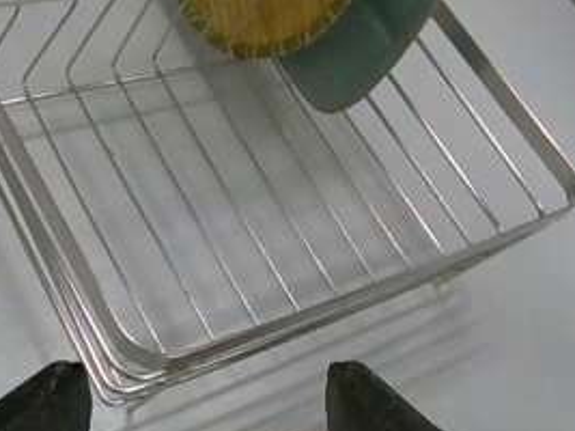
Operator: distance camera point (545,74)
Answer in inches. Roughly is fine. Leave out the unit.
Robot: 30
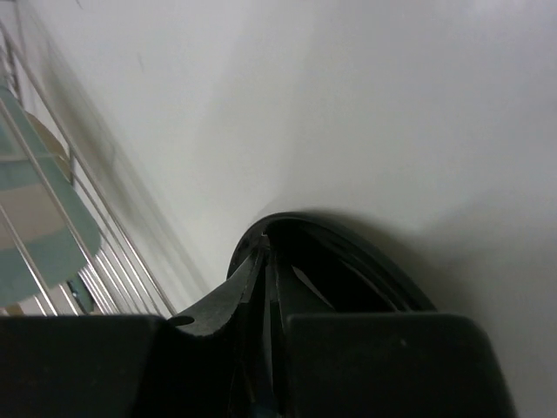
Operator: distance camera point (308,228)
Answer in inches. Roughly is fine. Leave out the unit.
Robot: 5
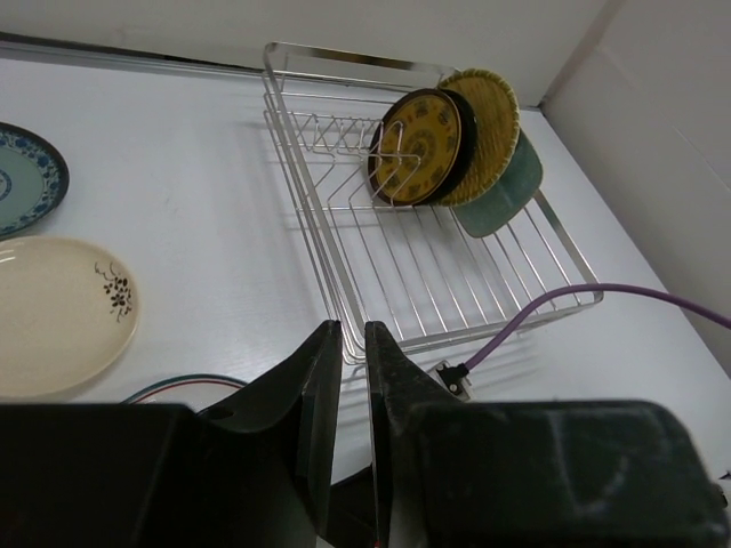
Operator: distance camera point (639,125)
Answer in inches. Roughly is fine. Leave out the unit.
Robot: 32
